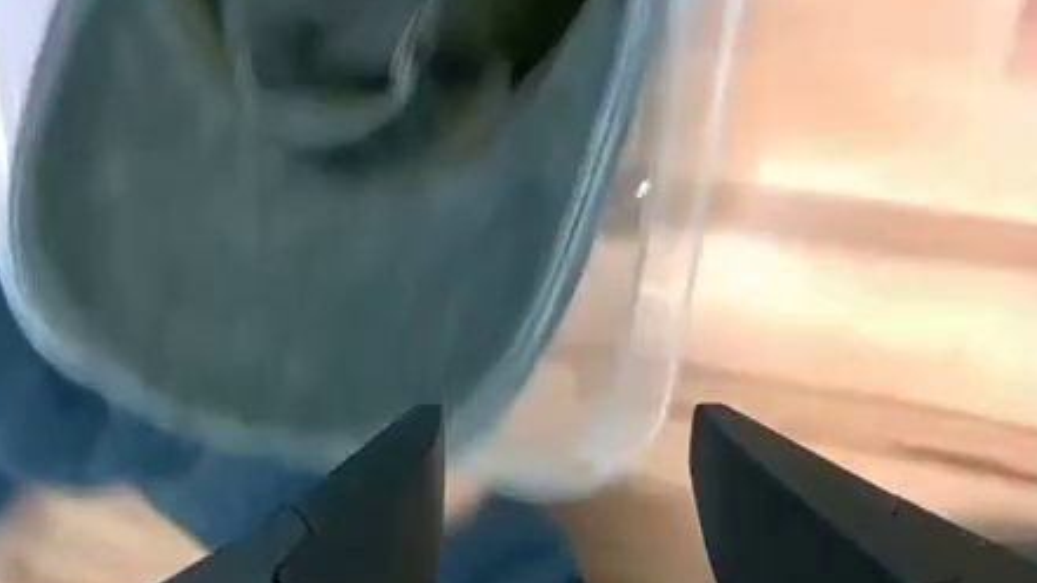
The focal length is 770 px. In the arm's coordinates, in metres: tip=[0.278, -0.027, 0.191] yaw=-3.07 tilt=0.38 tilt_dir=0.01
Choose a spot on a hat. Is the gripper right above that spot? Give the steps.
Hat: at (339, 83)
Going straight down, the gripper lands at: (742, 208)
Offset right in the image ≈ -0.132 m
Offset up in the image ≈ 0.044 m
Image right, in the arm's axes = (cos(yaw), sin(yaw)) = (cos(-3.07), sin(-3.07)) = (-0.997, -0.072)
Image up, in the arm's axes = (-sin(yaw), cos(yaw)) = (0.072, -0.997)
Move = offset right · image right + offset up · image up = -0.132 · (-0.997, -0.072) + 0.044 · (0.072, -0.997) = (0.135, -0.034) m
Goal = tip + move = (0.278, -0.027) + (0.135, -0.034) = (0.413, -0.061) m
Distance to move = √(0.135² + (-0.034)²) = 0.139 m
Lined up (within 0.02 m)? 0.139 ≥ 0.02, so no
